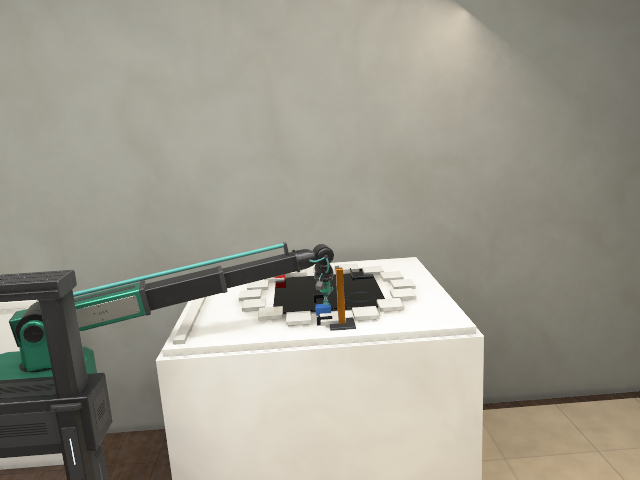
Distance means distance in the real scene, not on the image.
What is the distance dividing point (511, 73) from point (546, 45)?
0.210 m

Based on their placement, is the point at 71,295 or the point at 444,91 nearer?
the point at 71,295

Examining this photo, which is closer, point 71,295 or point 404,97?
point 71,295

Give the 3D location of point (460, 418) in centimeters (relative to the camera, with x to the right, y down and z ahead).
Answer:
(49.2, 62.5, 187.8)

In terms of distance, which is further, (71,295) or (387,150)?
(387,150)

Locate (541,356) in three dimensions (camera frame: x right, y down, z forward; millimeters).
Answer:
(1243, 654, 3009)

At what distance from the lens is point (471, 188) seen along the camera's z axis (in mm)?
2769

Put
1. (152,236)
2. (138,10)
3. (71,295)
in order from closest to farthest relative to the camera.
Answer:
(71,295)
(138,10)
(152,236)

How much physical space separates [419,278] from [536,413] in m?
1.180

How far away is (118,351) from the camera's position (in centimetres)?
287.3

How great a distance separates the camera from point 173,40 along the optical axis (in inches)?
99.69

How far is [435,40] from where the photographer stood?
2.593m

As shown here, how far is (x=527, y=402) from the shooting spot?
3.042m

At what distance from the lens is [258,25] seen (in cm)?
253.6

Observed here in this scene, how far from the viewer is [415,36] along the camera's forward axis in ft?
8.478

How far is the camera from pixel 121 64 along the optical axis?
2.545 m

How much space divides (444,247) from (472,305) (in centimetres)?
37.0

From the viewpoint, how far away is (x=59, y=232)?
271.2 centimetres

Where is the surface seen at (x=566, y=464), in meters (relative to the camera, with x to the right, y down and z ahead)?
(1.138, 1.036, 2.475)

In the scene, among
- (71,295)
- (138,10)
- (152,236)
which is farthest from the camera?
(152,236)

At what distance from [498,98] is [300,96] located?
0.986 meters

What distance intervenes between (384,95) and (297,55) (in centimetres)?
46.5

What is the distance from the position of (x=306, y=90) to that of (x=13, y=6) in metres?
1.394
